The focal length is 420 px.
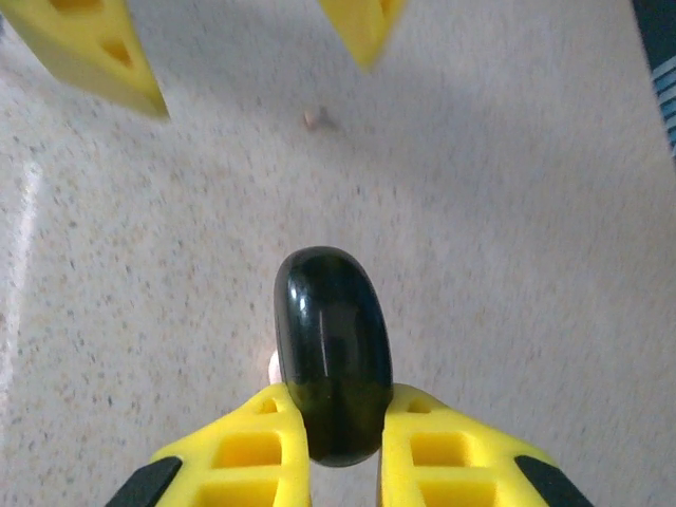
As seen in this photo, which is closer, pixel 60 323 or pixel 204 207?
pixel 60 323

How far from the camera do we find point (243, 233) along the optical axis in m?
0.323

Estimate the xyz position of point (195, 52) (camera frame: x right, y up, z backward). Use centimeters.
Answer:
(-12.3, 17.6, -35.1)

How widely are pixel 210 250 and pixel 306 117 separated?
0.146m

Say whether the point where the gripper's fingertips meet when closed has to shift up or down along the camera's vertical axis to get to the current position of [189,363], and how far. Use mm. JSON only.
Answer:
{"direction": "down", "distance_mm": 39}

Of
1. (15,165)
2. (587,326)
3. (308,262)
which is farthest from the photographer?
(587,326)

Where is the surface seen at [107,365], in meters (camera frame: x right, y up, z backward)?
(-0.154, -0.072, -0.272)

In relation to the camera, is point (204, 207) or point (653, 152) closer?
point (204, 207)

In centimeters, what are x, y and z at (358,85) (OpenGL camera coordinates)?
(1.8, 16.5, -39.3)

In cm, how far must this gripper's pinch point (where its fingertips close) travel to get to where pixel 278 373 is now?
20.3

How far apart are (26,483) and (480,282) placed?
359 millimetres

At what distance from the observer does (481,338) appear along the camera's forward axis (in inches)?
14.25

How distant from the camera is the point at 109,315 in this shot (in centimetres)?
28.0

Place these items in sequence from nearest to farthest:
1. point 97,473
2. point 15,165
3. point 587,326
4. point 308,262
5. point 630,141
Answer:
point 308,262 < point 97,473 < point 15,165 < point 587,326 < point 630,141

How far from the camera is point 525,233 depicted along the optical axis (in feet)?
1.337

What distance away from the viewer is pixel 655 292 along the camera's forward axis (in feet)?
1.446

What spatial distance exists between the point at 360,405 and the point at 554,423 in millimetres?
361

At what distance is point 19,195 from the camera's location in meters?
0.282

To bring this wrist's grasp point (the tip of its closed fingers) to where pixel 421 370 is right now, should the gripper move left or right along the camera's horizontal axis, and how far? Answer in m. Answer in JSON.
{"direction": "right", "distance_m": 0.066}

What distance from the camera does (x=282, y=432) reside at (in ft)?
0.231

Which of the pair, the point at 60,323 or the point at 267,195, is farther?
the point at 267,195

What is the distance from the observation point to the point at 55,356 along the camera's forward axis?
265 millimetres

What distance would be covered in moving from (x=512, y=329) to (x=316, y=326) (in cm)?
34.0

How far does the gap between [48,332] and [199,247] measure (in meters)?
0.110

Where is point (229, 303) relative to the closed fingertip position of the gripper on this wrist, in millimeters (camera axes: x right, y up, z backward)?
(-83, 1, -213)

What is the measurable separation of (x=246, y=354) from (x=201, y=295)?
54 mm

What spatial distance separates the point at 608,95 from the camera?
503mm
